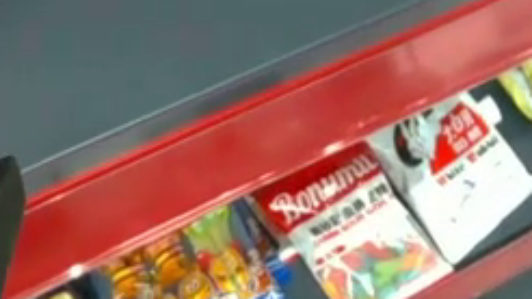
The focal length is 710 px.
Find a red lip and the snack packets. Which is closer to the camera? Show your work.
Red lip: at (273, 120), depth ≈ 29.4 cm
Snack packets: at (357, 250), depth ≈ 67.9 cm
Comparison: 29.4 < 67.9
Closer: red lip
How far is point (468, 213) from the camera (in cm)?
70.3
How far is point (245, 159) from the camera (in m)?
0.296
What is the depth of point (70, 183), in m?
0.268
